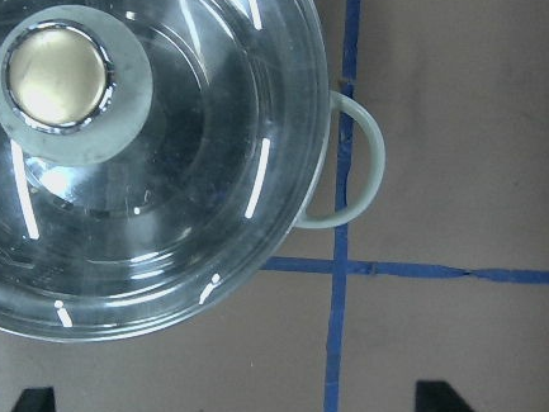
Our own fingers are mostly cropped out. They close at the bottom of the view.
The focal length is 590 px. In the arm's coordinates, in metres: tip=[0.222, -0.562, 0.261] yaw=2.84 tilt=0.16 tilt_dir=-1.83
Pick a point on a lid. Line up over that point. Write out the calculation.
Lid: pixel (81, 94)
Where the gripper would land: (209, 281)
Gap right in the image: about -0.051 m
Gap up in the image: about 0.096 m
Image right, in the arm's axes = (cos(yaw), sin(yaw)) = (cos(2.84), sin(2.84)) = (-0.955, 0.297)
Image up, in the arm's axes = (-sin(yaw), cos(yaw)) = (-0.297, -0.955)
Move = gap right * image right + gap up * image up = -0.051 * (-0.955, 0.297) + 0.096 * (-0.297, -0.955) = (0.020, -0.107) m
New position = tip + move = (0.222, -0.562) + (0.020, -0.107) = (0.242, -0.669) m
Distance to move = sqrt(0.020^2 + (-0.107)^2) = 0.109 m
Lined up already (within 0.02 m)? 0.109 >= 0.02, so no
